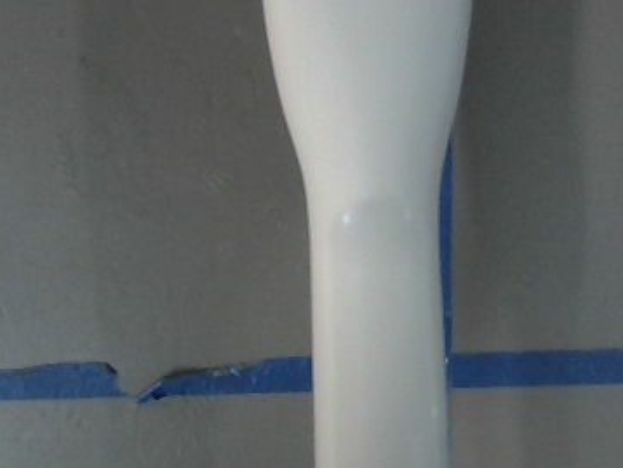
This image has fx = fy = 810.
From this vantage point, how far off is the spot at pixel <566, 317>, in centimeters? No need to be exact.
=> About 21 cm
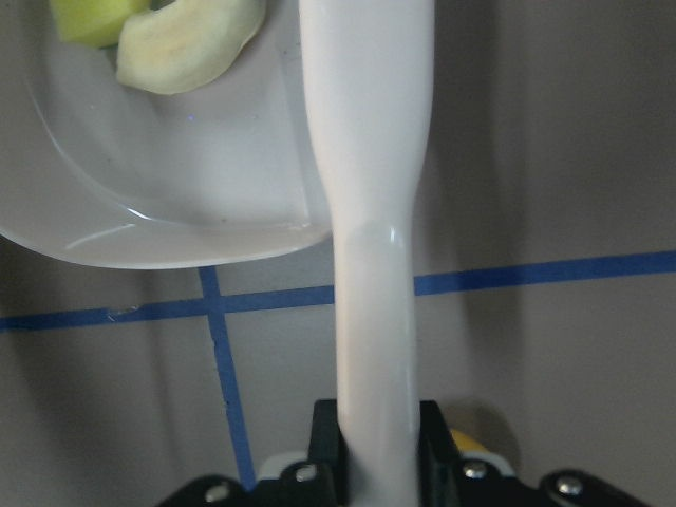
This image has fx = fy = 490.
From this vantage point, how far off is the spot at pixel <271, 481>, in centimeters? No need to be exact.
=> About 11 cm
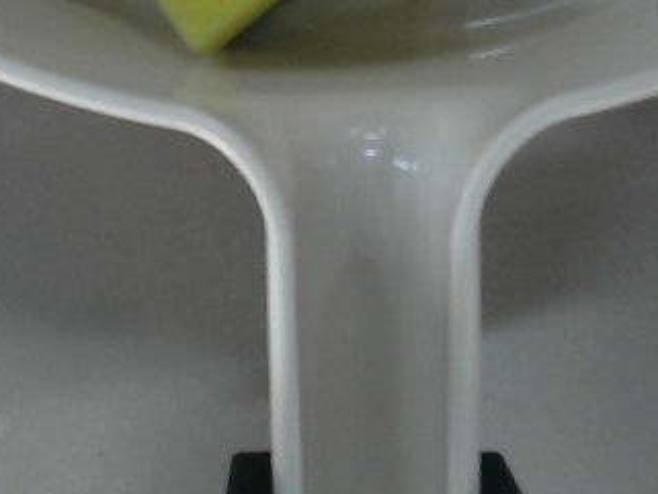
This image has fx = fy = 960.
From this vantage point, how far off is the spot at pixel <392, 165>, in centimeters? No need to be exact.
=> About 15 cm
